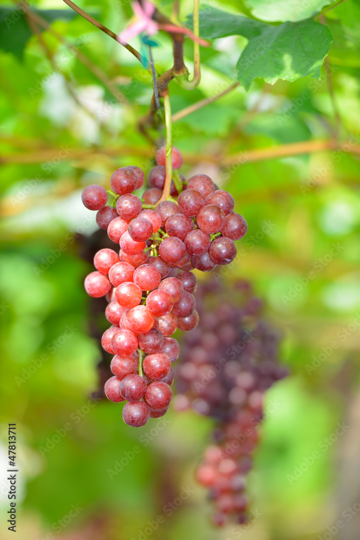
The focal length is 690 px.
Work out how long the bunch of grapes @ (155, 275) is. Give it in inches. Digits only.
6.7

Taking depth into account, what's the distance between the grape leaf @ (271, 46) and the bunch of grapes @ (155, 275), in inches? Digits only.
7.5

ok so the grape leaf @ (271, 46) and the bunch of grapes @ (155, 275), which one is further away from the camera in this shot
grape leaf

